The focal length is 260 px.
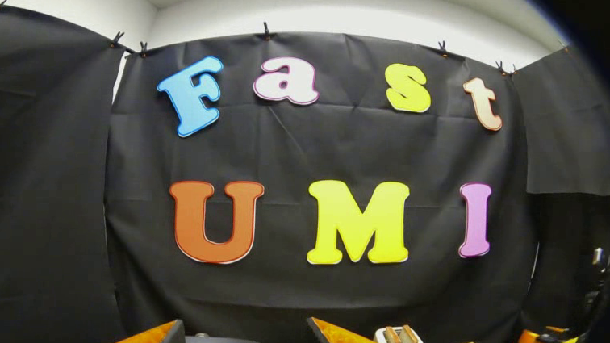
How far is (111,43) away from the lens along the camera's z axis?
2.267ft

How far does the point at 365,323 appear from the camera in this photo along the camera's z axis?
2.242 feet

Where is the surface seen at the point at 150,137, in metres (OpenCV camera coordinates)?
(-0.517, -0.153, 0.765)

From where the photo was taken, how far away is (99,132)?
0.670 m

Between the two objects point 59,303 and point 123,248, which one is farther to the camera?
point 123,248

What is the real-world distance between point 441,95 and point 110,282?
1.452 meters

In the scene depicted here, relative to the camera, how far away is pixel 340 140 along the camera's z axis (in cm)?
82.6

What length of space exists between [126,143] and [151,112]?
15.5 centimetres

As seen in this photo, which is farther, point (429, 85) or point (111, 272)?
point (429, 85)

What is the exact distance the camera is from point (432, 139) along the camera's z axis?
0.842 metres

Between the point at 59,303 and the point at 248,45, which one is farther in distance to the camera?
the point at 248,45

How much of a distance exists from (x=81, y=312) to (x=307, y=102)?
1101 mm

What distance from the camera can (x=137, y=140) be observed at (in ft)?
2.446

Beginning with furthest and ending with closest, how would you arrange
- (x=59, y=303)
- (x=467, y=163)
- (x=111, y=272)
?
(x=467, y=163) > (x=111, y=272) > (x=59, y=303)

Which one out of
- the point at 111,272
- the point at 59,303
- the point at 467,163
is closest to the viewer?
the point at 59,303

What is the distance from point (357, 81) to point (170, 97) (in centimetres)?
66.1

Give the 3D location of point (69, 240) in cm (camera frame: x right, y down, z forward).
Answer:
(-69.8, 20.8, 50.5)

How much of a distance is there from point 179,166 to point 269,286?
522 millimetres

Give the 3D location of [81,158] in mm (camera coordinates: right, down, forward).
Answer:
(-693, -84, 594)

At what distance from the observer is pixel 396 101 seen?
0.851m

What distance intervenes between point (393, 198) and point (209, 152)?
2.009 ft

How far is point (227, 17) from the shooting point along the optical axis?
0.951 m

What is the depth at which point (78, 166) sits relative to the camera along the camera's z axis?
22.88 inches
